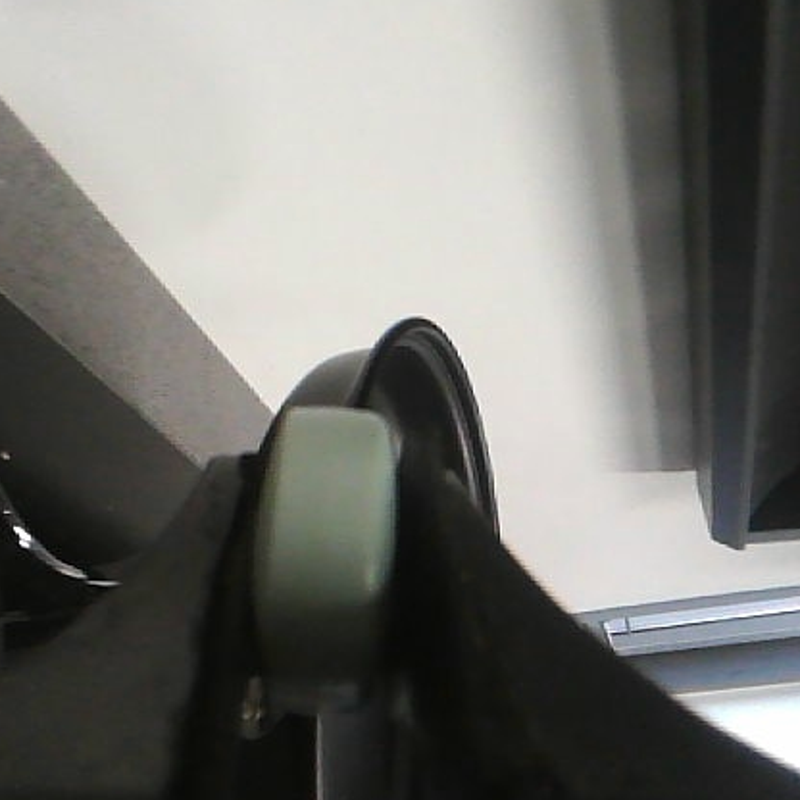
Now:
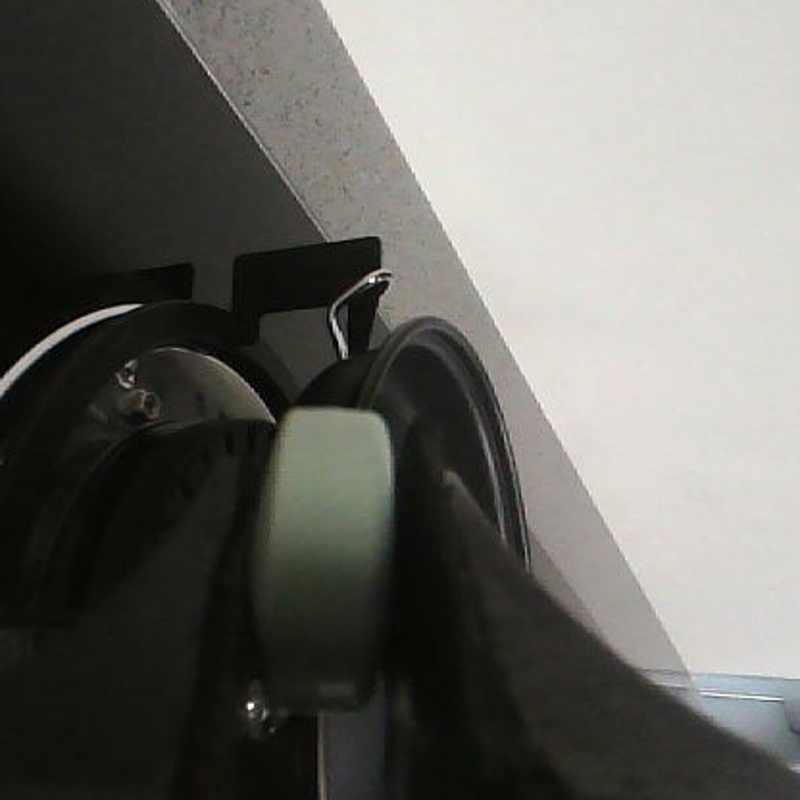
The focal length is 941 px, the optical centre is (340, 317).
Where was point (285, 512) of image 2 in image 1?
moved
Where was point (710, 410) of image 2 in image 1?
hidden
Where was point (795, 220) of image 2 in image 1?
[424, 191]
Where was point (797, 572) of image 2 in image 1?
[517, 516]
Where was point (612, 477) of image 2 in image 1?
hidden
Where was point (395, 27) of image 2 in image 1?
[7, 32]
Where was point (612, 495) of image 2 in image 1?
hidden
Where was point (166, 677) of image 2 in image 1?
on the gripper
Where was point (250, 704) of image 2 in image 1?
on the gripper
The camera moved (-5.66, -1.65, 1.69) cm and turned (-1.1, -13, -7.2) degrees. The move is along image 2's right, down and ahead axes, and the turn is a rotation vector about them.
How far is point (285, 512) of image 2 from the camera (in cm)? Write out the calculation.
Match in image 1: it moved, so can't triangulate
Depth by eye ≈ 10.2 cm
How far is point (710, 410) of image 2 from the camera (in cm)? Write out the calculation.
Match in image 1: hidden, so can't triangulate
Depth by eye ≈ 64.9 cm
